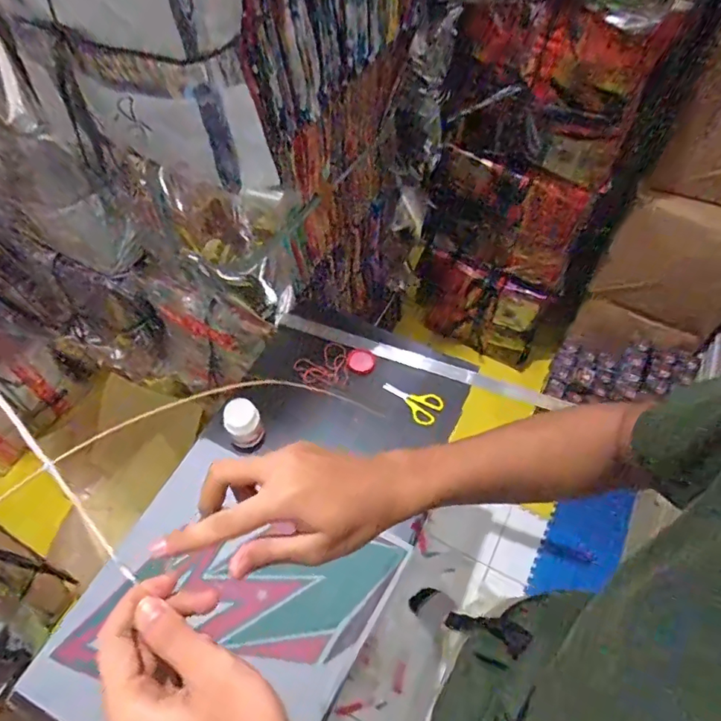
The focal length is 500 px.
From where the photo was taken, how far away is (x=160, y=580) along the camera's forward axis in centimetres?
28.7

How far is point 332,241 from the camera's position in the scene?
1174mm

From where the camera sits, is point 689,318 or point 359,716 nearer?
point 359,716

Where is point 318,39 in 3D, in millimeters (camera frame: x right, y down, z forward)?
(-69, -528, 816)

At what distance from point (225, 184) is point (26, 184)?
1.787 feet

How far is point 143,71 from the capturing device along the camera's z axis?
2.101 feet

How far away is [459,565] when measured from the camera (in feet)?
4.770

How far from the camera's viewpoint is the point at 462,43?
1.119 m

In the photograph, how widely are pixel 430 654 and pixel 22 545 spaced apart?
115.3cm

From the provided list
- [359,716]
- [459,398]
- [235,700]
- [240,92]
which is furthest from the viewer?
[359,716]

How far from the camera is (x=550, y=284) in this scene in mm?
1561

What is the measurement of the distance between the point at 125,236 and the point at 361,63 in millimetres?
608

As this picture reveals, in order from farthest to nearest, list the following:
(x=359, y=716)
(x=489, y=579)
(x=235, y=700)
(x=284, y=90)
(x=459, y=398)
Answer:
(x=489, y=579) > (x=359, y=716) > (x=459, y=398) > (x=284, y=90) > (x=235, y=700)

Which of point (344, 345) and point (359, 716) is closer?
point (344, 345)

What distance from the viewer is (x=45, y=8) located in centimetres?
63.1

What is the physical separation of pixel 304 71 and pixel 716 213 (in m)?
1.059

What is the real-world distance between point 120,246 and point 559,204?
1.073 metres

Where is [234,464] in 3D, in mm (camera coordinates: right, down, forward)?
(-86, 71, 339)

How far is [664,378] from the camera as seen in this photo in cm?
145.9

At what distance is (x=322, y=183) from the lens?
1.043 meters

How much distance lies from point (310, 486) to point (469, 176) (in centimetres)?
128.1

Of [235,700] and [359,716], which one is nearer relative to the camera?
[235,700]

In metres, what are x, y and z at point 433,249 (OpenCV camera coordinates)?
(0.242, -0.364, 1.637)
